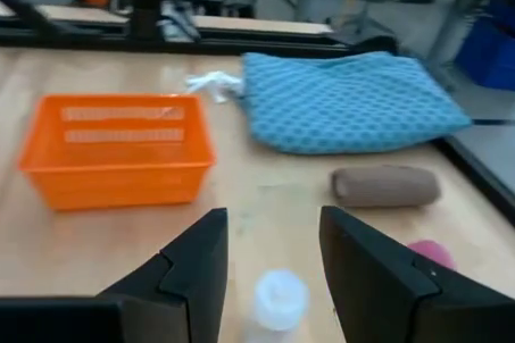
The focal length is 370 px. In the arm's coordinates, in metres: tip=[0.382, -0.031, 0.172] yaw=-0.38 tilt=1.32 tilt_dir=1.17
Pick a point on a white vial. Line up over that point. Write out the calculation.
White vial: pixel (277, 300)
Where the gripper would land: below the image
Gap right in the image ≈ 0.025 m
Gap up in the image ≈ 0.049 m
Image right, in the arm's axes = (cos(yaw), sin(yaw)) = (cos(-0.38), sin(-0.38)) = (0.929, -0.371)
Image up, in the arm's axes = (-sin(yaw), cos(yaw)) = (0.371, 0.929)
Move = gap right × image right + gap up × image up = 0.025 × (0.929, -0.371) + 0.049 × (0.371, 0.929) = (0.041, 0.036) m
Target = tip + move = (0.382, -0.031) + (0.041, 0.036) = (0.423, 0.005) m
Length of the move = √(0.041² + 0.036²) = 0.055 m
Lined up before the move (within 0.02 m)? 0.055 ≥ 0.02, so no
